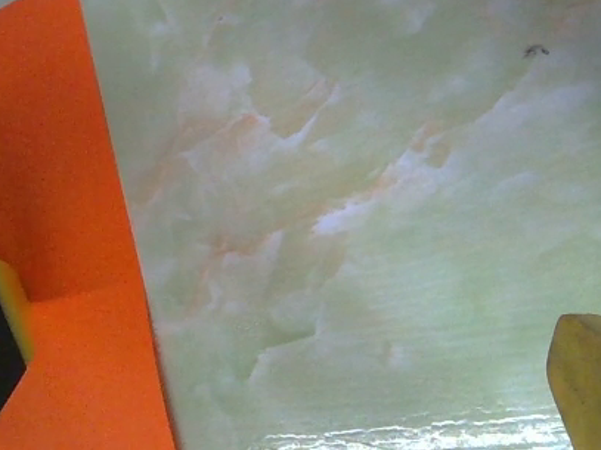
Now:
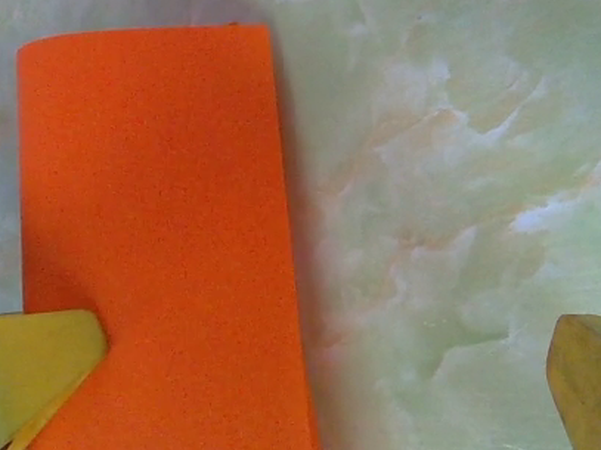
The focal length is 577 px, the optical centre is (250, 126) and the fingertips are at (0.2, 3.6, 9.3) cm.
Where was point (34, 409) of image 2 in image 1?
out of view
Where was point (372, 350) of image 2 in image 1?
[191, 356]
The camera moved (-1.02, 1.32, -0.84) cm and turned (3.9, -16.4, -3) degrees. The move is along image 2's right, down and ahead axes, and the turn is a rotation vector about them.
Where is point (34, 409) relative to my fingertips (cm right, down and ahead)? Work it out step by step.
Match in image 1: out of view, so can't triangulate
Estimated depth ≈ 15.1 cm
Right of the camera = (x - centre x) · depth / focal length = (34 - 250) · 15.1 / 577 = -5.7 cm
Down from the camera = (y - centre y) · depth / focal length = (409 - 126) · 15.1 / 577 = 7.4 cm
Offset = (right, down, depth) - fingertips = (-5.7, 7.4, 15.1) - (0.2, 3.6, 9.3) = (-5.9, 3.8, 5.8) cm
Between the fingers? no
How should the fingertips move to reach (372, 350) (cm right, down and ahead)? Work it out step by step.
Match in image 1: (191, 356)
Lens distortion: small
Without the rotation = (191, 356) rotated by (-3.9, 16.4, 3) degrees = (345, 406)
Parallax in y = 406 - 350 = 56 px
Pixels from centre = 406 - 126 = 280 px
Depth = (focal length · move down - pixels from centre · move ahead) / parallax = (577 · 1.32 - 280 · (-0.84)) / 56 = (761.64 - (-235.2)) / 56 = 996.84 / 56 = 17.8 cm
Right of the camera = (x - centre x) · depth / focal length = (372 - 250) · 17.8 / 577 = 3.8 cm
Down from the camera = (y - centre y) · depth / focal length = (350 - 126) · 17.8 / 577 = 6.9 cm
Offset = (right, down, depth) - fingertips = (3.8, 6.9, 17.8) - (0.2, 3.6, 9.3) = (3.6, 3.3, 8.5) cm
Between the fingers? no
